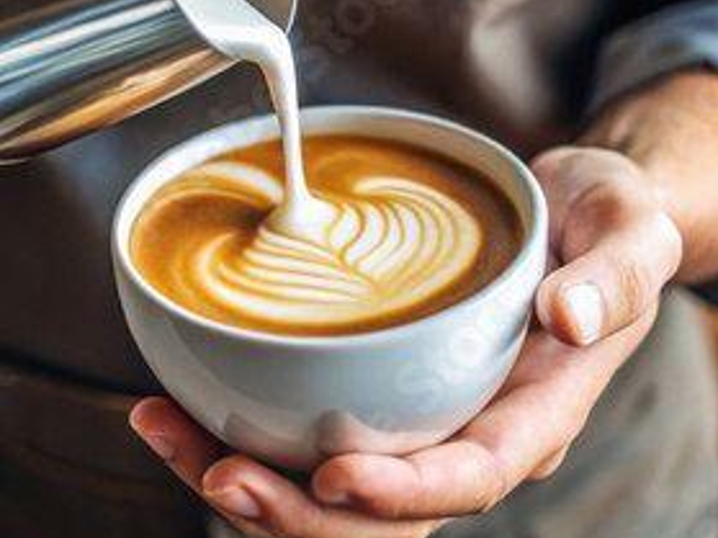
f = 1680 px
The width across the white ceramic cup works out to 0.090 m.
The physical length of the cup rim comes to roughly 0.114 m.
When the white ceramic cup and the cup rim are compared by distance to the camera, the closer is the white ceramic cup.
